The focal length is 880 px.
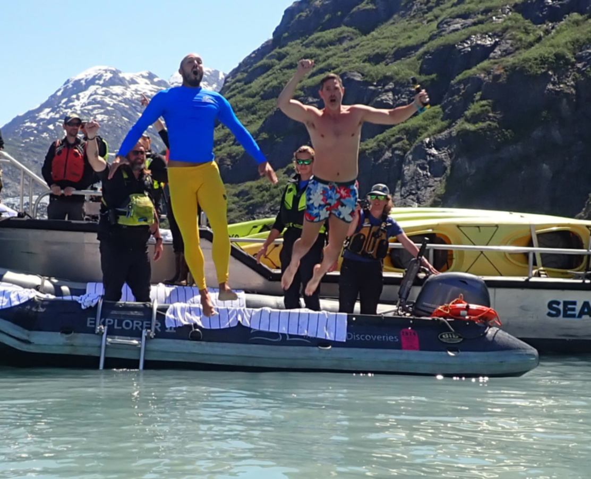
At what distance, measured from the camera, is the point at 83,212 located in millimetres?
12344

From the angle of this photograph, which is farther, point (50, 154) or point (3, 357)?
point (50, 154)

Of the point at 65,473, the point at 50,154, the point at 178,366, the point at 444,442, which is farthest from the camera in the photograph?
the point at 50,154

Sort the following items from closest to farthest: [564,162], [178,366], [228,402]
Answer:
[228,402]
[178,366]
[564,162]

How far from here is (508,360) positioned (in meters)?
9.65

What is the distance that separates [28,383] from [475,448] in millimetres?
4362

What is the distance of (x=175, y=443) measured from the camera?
5902 mm

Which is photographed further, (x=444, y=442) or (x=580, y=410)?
(x=580, y=410)

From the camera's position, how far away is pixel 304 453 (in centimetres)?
573

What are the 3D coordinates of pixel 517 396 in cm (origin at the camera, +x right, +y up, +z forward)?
(209, -148, 827)

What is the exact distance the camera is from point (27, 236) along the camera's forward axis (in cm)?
1191

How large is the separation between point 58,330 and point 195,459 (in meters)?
4.44

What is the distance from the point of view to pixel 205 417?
6703mm

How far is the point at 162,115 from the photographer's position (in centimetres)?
848

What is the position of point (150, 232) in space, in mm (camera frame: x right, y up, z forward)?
(-1590, 76, 9656)

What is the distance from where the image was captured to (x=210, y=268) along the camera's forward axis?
1238 cm

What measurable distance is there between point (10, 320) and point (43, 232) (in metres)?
2.59

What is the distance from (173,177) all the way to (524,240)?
7.03 meters

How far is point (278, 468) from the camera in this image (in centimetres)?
538

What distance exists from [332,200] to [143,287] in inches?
99.5

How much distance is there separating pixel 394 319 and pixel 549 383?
5.85 feet

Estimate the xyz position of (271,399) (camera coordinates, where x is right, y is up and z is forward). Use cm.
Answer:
(-21, -139, 768)

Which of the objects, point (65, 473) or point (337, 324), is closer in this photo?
point (65, 473)
